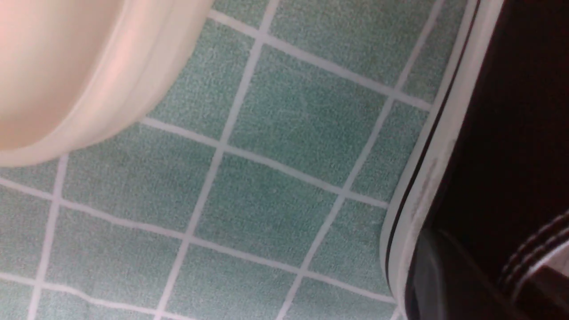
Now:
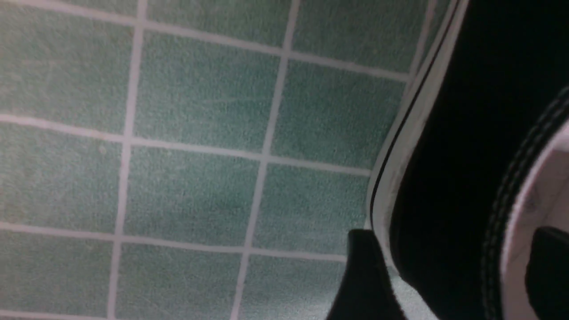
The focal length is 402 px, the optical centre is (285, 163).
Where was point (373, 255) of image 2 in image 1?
on the gripper
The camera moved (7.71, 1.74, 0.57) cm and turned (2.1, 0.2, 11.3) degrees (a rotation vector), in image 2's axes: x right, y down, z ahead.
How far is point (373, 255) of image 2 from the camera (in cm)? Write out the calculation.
In image 1: it moves with the camera, so can't triangulate
Depth by eye ~ 9.9 cm
